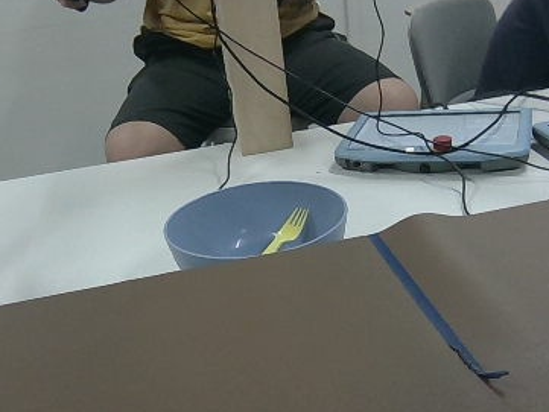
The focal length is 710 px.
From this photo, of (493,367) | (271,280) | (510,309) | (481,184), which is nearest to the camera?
(493,367)

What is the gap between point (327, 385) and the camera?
469 millimetres

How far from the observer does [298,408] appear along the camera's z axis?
452 millimetres

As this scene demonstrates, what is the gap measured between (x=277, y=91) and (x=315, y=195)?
44.9 cm

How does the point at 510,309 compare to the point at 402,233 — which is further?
the point at 402,233

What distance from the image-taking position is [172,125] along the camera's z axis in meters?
1.377

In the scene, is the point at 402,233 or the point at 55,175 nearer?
the point at 402,233

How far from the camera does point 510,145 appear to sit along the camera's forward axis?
105.2cm

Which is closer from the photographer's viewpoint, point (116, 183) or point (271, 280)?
point (271, 280)

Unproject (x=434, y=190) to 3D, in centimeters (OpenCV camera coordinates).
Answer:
(22.7, -2.2, 100.2)

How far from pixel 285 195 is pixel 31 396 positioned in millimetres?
410

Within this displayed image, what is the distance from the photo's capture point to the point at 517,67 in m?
1.489

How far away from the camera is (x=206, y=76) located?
1.495 meters

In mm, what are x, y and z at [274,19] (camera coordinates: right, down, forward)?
(0, -308, 1175)

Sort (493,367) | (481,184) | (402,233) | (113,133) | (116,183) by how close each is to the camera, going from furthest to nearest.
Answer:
1. (113,133)
2. (116,183)
3. (481,184)
4. (402,233)
5. (493,367)

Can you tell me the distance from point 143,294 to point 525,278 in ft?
1.046

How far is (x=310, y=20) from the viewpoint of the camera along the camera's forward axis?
1.651 metres

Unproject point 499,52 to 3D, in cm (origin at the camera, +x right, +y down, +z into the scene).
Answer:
(48.6, -33.2, 152.7)

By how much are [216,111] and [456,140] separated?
1.794 feet

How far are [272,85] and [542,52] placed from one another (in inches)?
23.63

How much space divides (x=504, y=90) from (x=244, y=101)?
63.5cm

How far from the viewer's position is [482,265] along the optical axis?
588mm

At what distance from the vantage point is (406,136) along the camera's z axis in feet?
3.732
